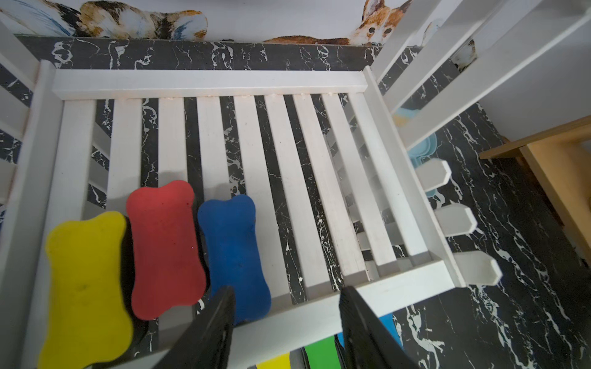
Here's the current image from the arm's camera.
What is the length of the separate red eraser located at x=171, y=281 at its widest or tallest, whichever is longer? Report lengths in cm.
6.5 cm.
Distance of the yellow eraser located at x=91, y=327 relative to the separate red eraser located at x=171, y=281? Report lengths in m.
0.038 m.
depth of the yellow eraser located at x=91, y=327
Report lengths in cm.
10.0 cm.
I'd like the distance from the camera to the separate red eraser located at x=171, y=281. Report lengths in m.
0.112 m.
